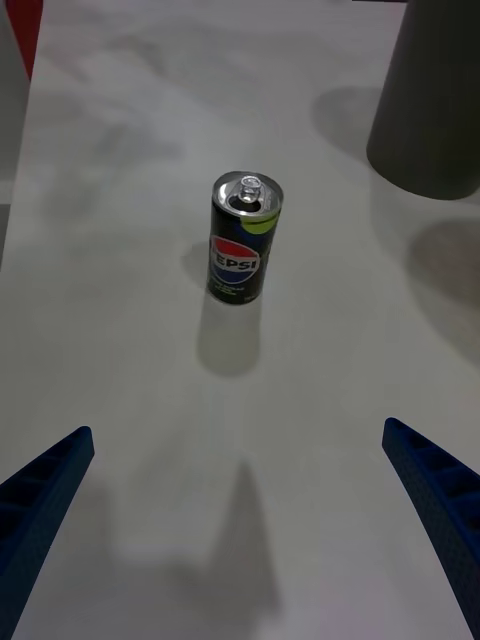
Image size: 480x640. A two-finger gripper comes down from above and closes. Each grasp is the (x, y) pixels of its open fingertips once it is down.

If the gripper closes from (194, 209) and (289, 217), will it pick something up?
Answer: Yes

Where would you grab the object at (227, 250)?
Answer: [[195, 217], [288, 233]]

